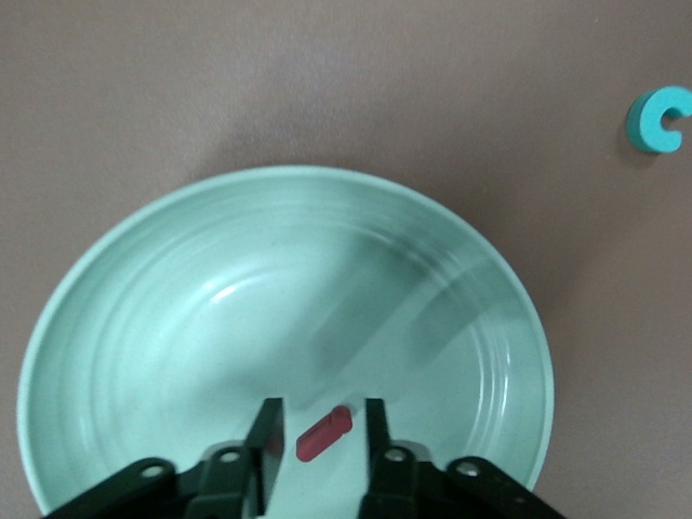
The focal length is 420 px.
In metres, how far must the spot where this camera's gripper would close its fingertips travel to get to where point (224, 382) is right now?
0.042

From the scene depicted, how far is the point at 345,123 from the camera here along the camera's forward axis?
15.9 centimetres

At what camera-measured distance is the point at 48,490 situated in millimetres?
151

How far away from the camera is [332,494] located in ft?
0.596

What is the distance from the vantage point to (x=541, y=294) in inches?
7.13

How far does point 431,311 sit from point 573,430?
100 millimetres

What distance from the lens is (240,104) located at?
154 millimetres

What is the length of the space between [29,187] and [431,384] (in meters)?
0.173

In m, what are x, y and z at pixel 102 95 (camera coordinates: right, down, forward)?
(-0.089, -0.061, 0.150)

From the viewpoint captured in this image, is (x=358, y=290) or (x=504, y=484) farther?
(x=358, y=290)

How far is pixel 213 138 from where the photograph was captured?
15.6cm

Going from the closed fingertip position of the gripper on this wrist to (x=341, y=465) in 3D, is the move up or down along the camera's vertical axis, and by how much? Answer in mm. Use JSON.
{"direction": "down", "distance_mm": 24}

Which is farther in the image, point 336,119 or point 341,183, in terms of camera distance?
point 336,119

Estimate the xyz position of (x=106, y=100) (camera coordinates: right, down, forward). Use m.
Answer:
(-0.088, -0.059, 0.150)

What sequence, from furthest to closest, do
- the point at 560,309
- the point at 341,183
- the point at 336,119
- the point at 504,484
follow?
the point at 560,309
the point at 336,119
the point at 341,183
the point at 504,484

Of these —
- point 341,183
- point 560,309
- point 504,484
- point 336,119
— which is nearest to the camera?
point 504,484

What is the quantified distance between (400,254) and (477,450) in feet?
0.307

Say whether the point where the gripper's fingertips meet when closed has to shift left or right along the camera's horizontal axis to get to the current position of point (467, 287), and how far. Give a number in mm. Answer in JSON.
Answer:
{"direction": "right", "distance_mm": 55}

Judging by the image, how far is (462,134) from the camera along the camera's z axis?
0.164 m

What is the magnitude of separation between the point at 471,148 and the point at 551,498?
0.568ft

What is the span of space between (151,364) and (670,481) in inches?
9.88

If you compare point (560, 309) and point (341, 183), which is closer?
point (341, 183)

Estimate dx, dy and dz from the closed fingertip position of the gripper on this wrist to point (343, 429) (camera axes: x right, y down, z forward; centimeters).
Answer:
(0.8, 0.5, 0.5)

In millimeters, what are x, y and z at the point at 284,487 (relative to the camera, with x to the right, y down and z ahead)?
(-28, 96, 179)

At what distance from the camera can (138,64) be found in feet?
0.488

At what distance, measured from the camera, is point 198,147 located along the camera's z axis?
15.6 centimetres

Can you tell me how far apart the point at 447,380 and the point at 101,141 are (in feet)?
0.535
